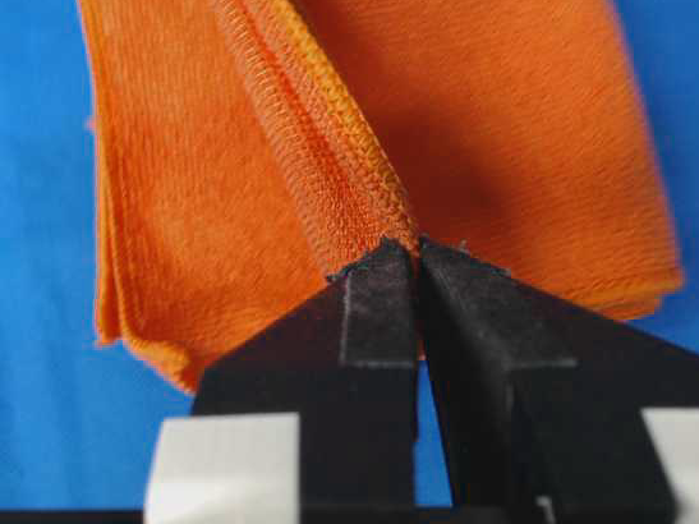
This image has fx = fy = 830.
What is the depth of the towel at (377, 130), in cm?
21.2
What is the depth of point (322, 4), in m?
0.219
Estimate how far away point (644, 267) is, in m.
0.204
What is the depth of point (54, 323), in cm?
22.8
